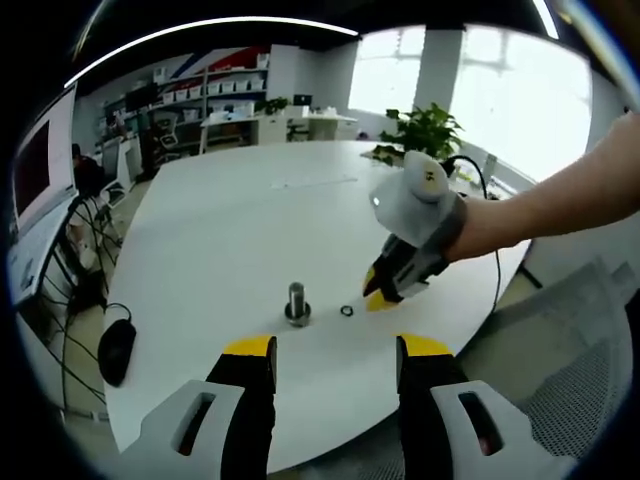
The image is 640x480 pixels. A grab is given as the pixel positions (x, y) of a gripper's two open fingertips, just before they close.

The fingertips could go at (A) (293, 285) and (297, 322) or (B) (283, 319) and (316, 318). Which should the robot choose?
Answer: A

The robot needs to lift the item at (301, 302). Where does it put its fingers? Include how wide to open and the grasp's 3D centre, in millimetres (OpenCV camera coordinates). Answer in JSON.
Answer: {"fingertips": [[281, 304], [313, 304]], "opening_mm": 40, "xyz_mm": [-45, 77, 259]}

